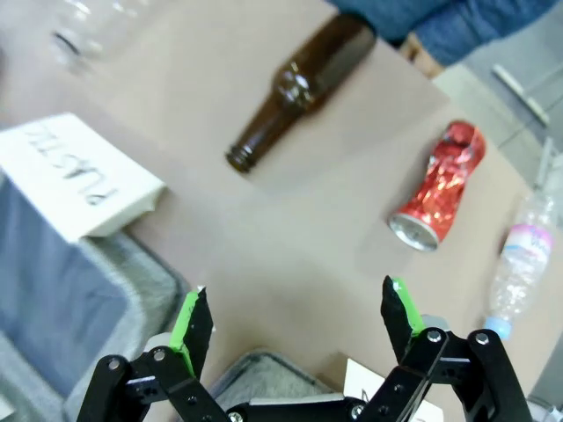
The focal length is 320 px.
How far apart, point to point, are point [415, 115] and the red can at pixel [439, 185]?
a. 0.086 meters
b. 0.057 meters
c. 0.190 meters
d. 0.128 meters
Answer:
a. 0.086 meters
What is the distance between the camera and the red can at pixel [439, 185]?
a. 0.156 meters
b. 0.087 meters
c. 0.049 meters
d. 0.277 meters
Answer:
d. 0.277 meters
Camera-to-point [201, 15] range?
a. 0.084 meters
b. 0.559 meters
c. 0.297 meters
d. 0.158 meters
Answer:
c. 0.297 meters
Estimate the real-world distance between point [225, 63] and point [201, 15].
a. 0.036 meters
b. 0.162 meters
c. 0.017 meters
d. 0.076 meters
Answer:
d. 0.076 meters
Work out how far point [257, 197] is from the camera's viewpoint.
a. 0.092 meters
b. 0.283 meters
c. 0.162 meters
d. 0.496 meters
Answer:
b. 0.283 meters
